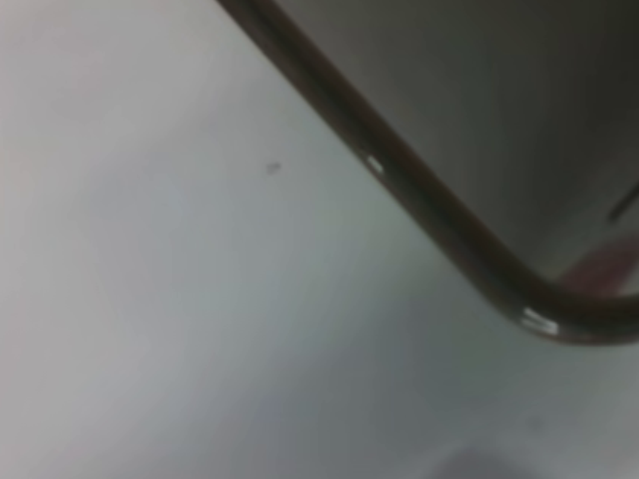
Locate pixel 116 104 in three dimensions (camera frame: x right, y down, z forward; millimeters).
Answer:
(-73, -49, 342)

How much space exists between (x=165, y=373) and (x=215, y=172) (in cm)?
7.3

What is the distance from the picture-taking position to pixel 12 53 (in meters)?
0.35

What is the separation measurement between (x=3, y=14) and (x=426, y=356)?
19.7 cm

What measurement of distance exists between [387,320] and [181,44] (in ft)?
0.41

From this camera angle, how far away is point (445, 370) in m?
0.32

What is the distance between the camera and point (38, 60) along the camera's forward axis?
345 millimetres

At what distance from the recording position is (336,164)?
338mm

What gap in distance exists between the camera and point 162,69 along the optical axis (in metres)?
0.34

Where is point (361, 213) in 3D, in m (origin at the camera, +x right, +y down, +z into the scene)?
(0.015, -0.009, 0.335)

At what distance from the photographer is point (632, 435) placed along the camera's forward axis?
0.32 meters

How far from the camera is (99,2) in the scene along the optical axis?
1.142 feet

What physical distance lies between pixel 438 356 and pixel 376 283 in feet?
0.11

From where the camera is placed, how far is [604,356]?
1.057 feet

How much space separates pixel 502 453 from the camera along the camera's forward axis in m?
0.32

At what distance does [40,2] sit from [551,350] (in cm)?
22.2

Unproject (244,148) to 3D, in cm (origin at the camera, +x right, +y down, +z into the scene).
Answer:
(-2.7, -3.3, 34.0)
